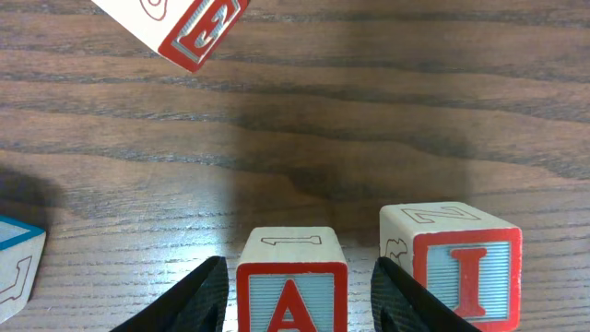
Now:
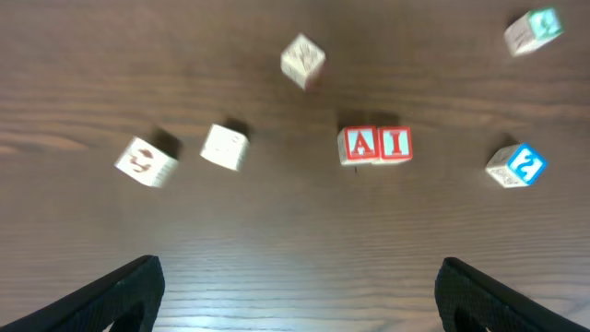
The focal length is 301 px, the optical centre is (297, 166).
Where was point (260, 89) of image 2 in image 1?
[70, 77]
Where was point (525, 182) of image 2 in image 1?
out of view
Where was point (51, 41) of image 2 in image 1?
out of view
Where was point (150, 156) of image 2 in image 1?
out of view
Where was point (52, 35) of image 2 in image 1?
out of view
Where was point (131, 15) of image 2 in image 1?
out of view
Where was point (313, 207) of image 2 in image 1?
out of view
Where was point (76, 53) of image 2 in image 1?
out of view
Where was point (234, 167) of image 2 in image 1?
out of view
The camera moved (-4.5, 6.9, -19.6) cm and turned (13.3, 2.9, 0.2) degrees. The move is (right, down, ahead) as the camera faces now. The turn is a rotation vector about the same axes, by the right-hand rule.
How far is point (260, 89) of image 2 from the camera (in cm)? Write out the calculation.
In image 1: (70, 77)
Lens distortion: small
Corrected for the turn = (70, 77) rotated by (-13.3, -2.9, -0.2) degrees = (55, 148)
Parallax in x = 55 - 260 = -205 px
Pixels from centre = 55 - 297 = -242 px
Depth = (focal length * move right - pixels from centre * move ahead) / parallax = (301 * (-4.5) - (-242) * (-19.6)) / (-205) = (-1354.5 - 4743.2) / (-205) = -6097.7 / (-205) = 29.7 cm
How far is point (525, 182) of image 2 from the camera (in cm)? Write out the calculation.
In image 1: out of view, so can't triangulate
Depth by eye ~ 27.1 cm
